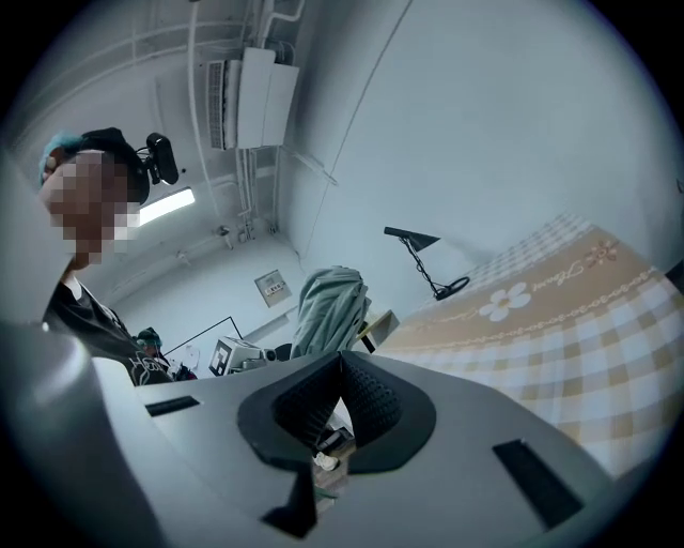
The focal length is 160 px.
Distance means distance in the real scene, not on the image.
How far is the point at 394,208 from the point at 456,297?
0.78m

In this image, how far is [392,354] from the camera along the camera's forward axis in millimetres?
637

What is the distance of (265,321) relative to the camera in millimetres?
2415

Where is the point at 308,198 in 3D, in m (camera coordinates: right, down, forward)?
(-0.432, -0.964, 1.974)

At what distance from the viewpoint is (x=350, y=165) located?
50.12 inches

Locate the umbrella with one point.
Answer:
[332, 305]

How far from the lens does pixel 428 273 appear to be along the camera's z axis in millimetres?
1169

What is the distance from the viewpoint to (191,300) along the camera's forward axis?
2.07 metres

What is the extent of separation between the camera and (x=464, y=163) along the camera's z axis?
25.96 inches

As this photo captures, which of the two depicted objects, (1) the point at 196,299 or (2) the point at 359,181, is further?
(1) the point at 196,299

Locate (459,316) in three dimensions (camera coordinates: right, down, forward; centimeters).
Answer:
(45.0, 16.8, 52.9)

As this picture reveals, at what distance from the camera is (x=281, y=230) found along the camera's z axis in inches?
121.36

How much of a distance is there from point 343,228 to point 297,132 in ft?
4.38

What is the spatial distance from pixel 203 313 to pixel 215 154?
229.8 cm

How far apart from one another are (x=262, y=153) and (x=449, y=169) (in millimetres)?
2317

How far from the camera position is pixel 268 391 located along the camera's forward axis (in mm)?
58

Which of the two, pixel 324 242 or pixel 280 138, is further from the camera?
pixel 324 242

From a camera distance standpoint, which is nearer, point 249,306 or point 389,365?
point 389,365
